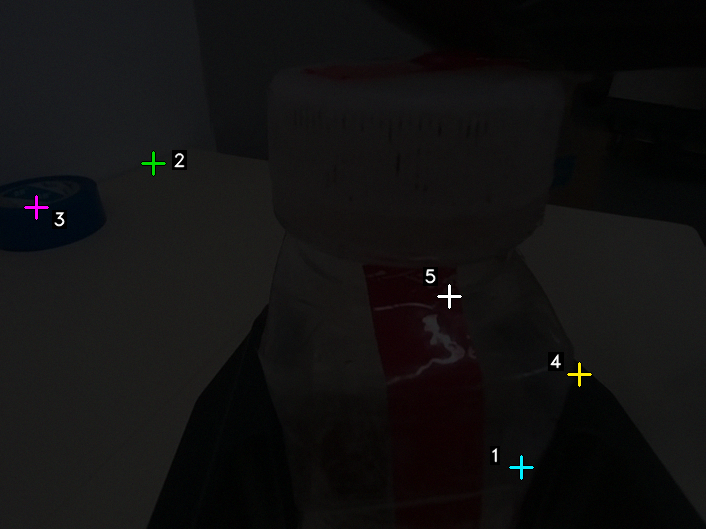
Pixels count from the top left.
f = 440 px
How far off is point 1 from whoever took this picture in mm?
About 61 millimeters from the camera.
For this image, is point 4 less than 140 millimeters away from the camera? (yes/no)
Yes
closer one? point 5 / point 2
Point 5 is nearer.
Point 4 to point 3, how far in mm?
Best guess: 535 millimeters.
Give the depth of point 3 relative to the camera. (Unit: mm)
Somewhere near 450 millimeters.
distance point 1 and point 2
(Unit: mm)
Roughly 770 millimeters.
